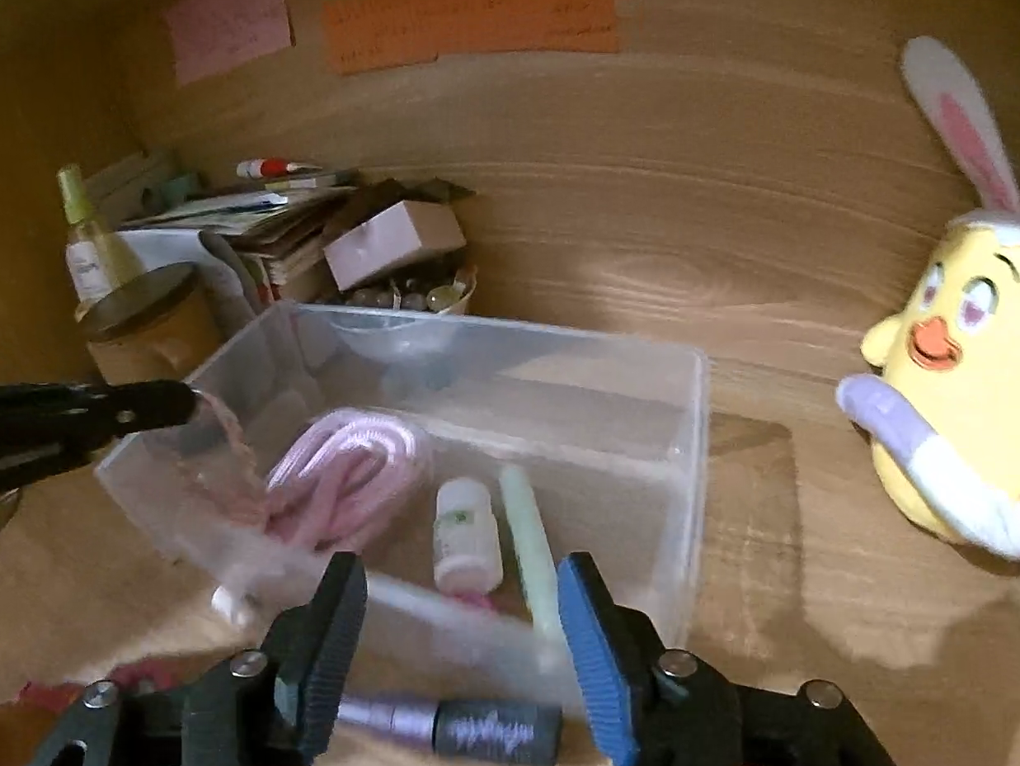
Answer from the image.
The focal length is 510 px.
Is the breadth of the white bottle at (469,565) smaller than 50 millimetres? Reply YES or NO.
YES
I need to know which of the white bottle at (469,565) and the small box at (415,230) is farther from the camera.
the small box
